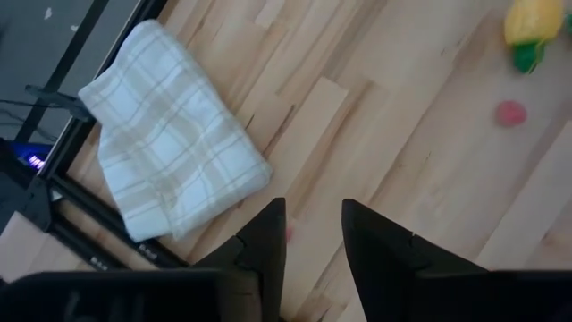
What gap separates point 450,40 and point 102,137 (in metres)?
0.46

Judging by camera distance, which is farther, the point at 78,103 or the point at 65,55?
the point at 65,55

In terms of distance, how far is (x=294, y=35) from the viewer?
383 millimetres

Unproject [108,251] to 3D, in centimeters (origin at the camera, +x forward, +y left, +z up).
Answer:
(40.0, 25.0, -12.2)

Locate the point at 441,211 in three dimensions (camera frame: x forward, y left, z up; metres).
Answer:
(0.347, -0.184, -0.057)

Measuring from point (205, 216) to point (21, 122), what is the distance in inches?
66.84

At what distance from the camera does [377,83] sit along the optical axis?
36.4cm

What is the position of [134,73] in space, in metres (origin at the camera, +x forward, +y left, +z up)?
(0.349, 0.187, 0.109)

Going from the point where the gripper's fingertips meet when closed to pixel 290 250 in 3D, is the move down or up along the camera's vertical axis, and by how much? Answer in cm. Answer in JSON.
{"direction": "down", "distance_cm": 9.2}

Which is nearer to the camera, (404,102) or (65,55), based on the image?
(404,102)

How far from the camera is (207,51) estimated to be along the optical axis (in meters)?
0.40

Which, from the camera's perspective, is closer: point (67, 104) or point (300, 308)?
point (300, 308)

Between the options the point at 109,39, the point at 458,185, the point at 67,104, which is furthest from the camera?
the point at 109,39

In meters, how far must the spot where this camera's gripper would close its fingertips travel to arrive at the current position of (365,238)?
0.03

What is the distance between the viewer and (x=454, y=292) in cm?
4.6

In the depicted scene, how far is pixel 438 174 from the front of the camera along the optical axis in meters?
0.35

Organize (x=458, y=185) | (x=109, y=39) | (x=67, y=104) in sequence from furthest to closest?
1. (x=109, y=39)
2. (x=67, y=104)
3. (x=458, y=185)

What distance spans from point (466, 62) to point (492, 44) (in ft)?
0.12

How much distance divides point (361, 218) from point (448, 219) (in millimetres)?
313

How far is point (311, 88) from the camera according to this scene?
376mm

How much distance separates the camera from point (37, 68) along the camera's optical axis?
4.745 feet

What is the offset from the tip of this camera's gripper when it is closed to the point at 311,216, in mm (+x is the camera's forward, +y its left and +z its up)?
(259, -20, -47)

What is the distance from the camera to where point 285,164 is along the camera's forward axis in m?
0.38

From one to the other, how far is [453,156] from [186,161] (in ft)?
1.07

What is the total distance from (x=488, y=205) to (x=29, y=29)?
205.3 cm

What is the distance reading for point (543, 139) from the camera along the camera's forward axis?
1.091ft

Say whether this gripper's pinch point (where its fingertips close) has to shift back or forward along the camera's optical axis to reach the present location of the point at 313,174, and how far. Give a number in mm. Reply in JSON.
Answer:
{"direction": "forward", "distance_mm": 261}
